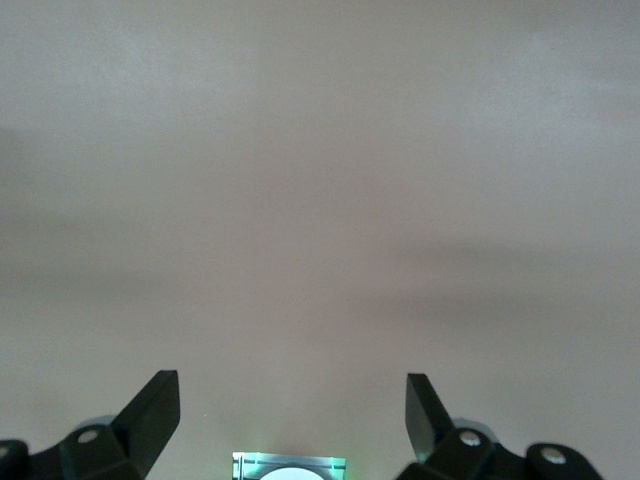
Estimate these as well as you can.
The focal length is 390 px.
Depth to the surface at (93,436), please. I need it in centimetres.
Looks like 10.6 centimetres.
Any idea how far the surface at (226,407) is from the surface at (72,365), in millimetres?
That's roughly 254 millimetres.
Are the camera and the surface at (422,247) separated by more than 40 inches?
no
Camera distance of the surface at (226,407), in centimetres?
Close to 63.5 centimetres.
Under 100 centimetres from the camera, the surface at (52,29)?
yes
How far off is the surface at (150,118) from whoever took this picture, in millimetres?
It's roughly 527 millimetres from the lens.
